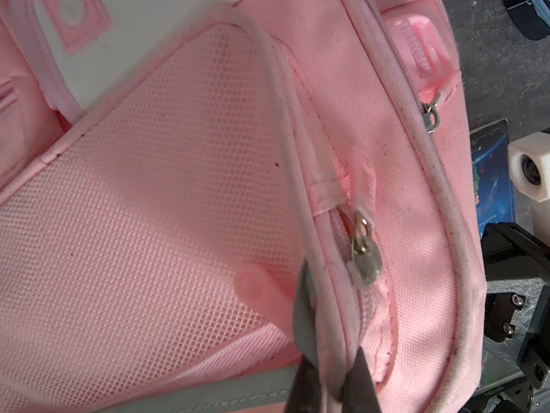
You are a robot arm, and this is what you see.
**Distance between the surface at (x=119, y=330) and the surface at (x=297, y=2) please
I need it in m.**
0.150

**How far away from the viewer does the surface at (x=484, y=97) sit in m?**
0.352

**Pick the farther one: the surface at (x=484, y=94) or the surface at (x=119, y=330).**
surface at (x=484, y=94)

